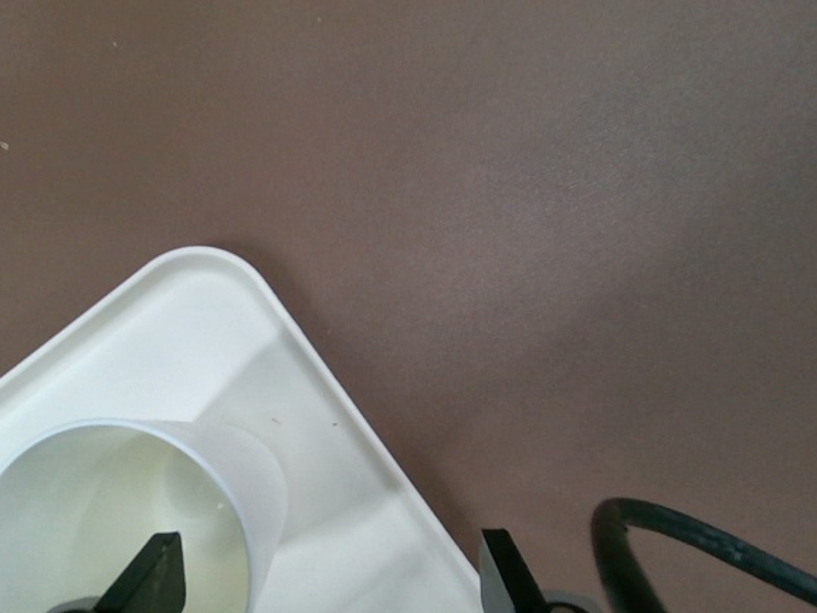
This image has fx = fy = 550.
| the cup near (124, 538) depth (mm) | 195 |
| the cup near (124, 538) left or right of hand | left |
